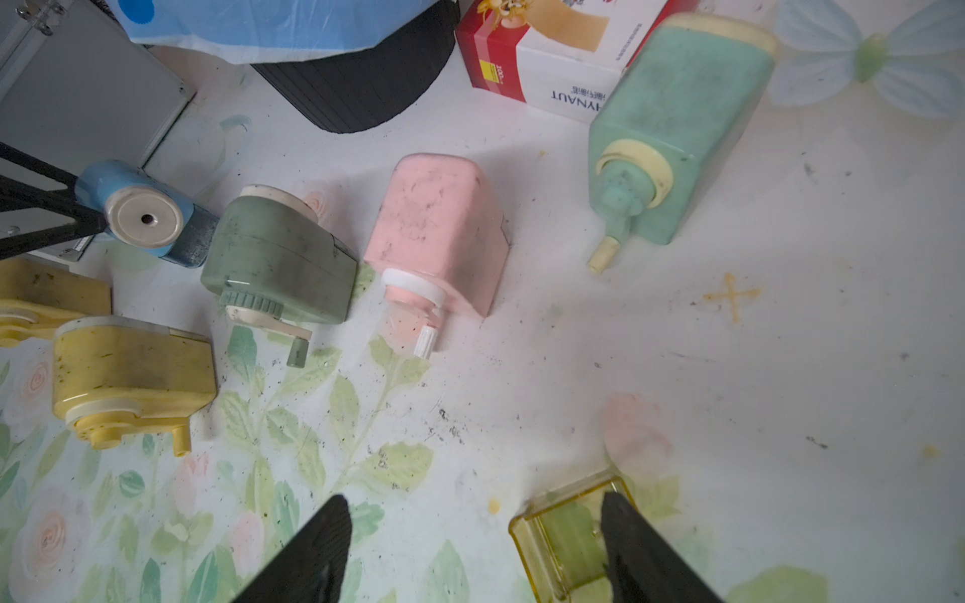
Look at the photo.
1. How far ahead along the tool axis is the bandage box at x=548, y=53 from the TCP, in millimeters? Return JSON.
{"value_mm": 196}
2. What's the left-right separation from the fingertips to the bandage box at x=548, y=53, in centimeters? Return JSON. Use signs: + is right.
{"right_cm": 4.5}
